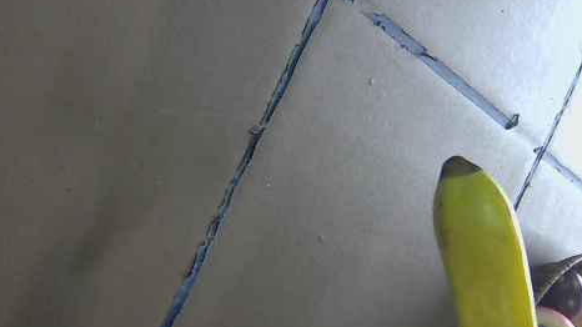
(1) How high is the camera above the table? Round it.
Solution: 11 in.
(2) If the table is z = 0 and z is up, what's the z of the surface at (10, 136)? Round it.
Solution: 0 in.
